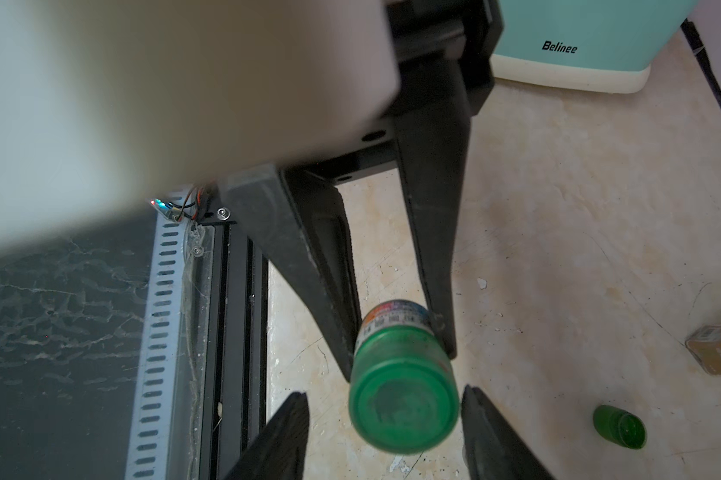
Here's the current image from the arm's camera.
measured fingertip distance to the green paint jar located at (403, 402) ... 0.01 meters
